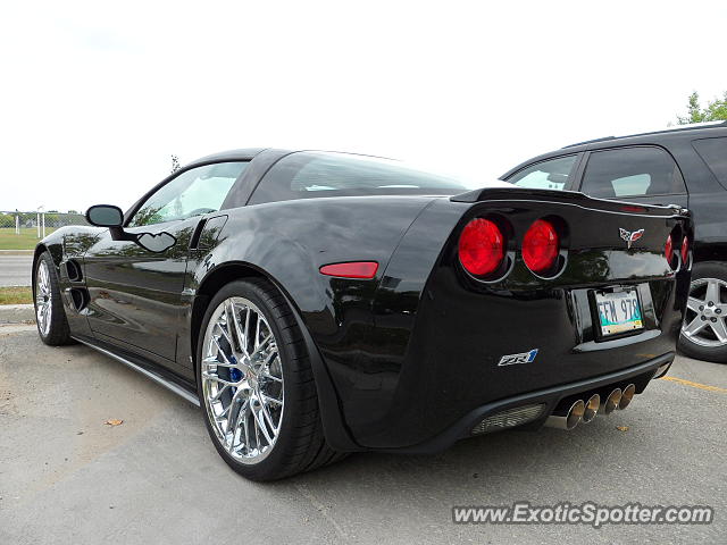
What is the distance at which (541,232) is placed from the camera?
6.09 ft

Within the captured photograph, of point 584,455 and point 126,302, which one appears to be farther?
point 126,302

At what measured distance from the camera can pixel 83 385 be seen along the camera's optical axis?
11.1 feet

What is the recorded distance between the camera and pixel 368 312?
177cm

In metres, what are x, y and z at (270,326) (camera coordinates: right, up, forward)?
(-0.32, -0.19, 2.05)

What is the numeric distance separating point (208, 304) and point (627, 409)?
2.14 m

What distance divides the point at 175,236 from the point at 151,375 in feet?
2.30

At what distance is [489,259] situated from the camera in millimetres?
1760

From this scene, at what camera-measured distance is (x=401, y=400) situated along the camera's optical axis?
1729 millimetres

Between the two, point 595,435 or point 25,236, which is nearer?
point 595,435

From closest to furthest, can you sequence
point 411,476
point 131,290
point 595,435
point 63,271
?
point 411,476 < point 595,435 < point 131,290 < point 63,271

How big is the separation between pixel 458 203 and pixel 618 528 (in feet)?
3.71

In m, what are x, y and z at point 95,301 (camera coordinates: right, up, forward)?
(-1.61, -0.17, 3.53)

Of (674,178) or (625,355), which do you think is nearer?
(625,355)

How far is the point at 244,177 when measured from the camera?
8.68 ft

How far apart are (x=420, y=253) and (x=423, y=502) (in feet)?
2.91

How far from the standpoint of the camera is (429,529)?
1.82 meters

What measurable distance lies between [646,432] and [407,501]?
1314 mm

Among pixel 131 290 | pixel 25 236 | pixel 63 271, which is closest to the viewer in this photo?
pixel 131 290

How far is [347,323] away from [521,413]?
2.03 feet

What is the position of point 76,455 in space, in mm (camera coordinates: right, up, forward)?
(-1173, -750, 2396)

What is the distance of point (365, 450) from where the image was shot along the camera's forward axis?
74.8 inches

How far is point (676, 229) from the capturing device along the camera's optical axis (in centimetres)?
245
